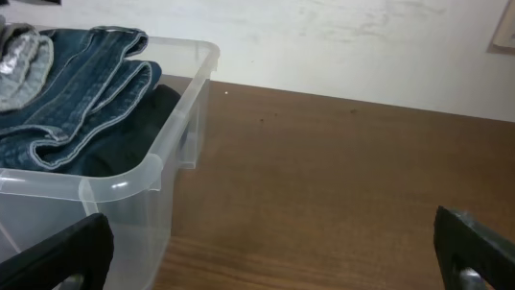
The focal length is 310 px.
sideways move to the dark garment at pixel 114,154 (mm; count right as positive): -117
gripper advance needed to reach the blue garment at pixel 34,139 (mm): 112
the dark garment at pixel 114,154 forward distance from tips along the gripper's pointing direction (mm): 141
fingers to the container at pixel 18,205 forward along the gripper's pointing direction (mm): 71
TCP lateral offset to the blue garment at pixel 34,139 (mm; use signs: + is right): -155
